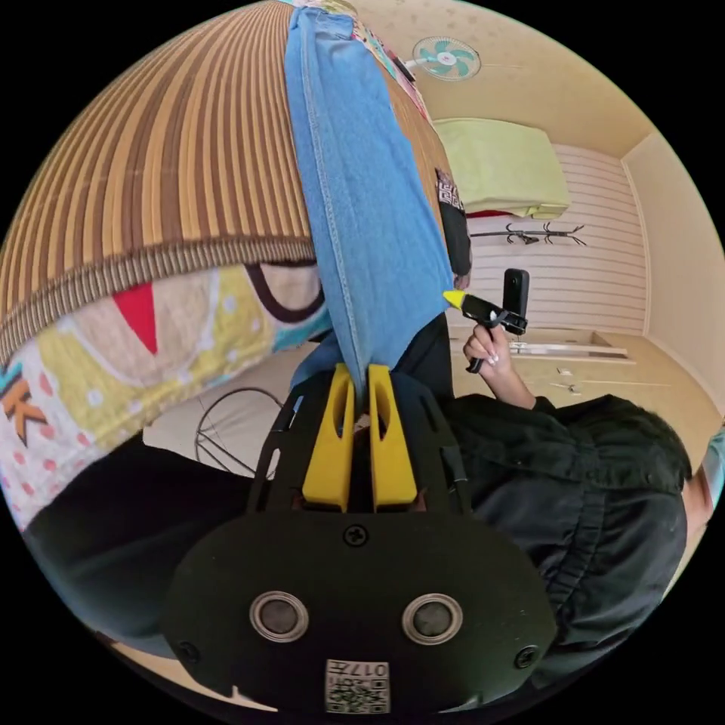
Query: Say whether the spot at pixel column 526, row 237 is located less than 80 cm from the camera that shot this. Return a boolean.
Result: false
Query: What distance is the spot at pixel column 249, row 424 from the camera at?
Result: 73.2 cm
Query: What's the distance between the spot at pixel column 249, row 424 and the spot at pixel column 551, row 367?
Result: 189.8 cm
